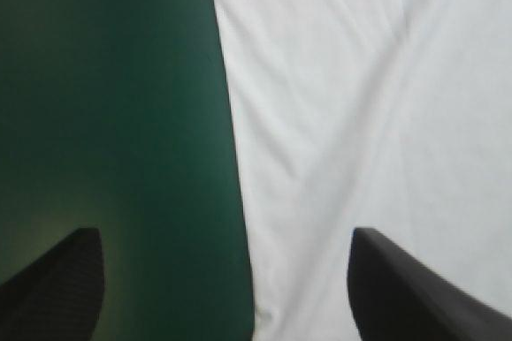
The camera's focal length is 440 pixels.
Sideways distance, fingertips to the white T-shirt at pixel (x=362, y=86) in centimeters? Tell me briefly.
That's 10 centimetres right.

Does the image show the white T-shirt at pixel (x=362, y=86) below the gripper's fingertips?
No.

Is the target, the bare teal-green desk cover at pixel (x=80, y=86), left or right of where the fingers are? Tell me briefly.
My answer: left.

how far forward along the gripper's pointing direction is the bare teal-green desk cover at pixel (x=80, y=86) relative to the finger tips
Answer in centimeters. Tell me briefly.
21 centimetres more.

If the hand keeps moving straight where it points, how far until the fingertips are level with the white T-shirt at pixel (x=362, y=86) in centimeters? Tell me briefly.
About 20 centimetres along the axis.

